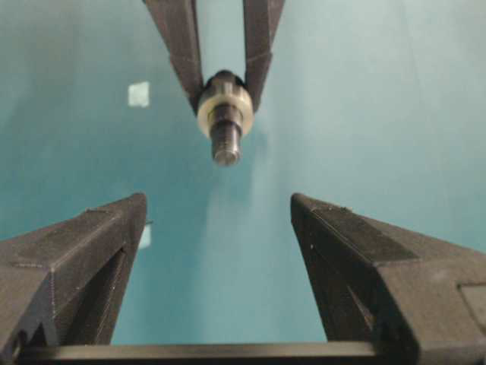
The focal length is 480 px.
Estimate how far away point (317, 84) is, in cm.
31.0
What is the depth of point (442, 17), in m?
0.340
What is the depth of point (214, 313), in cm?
25.3
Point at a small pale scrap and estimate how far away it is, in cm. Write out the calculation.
Location: (139, 91)
Opposite edges: (128, 94), (149, 94)
Apparent span = 149 - 128 = 21 px
Real span ~ 1.2 cm
Depth = focal length * real span / apparent span = 480 * 1.2 / 21 = 27.4 cm
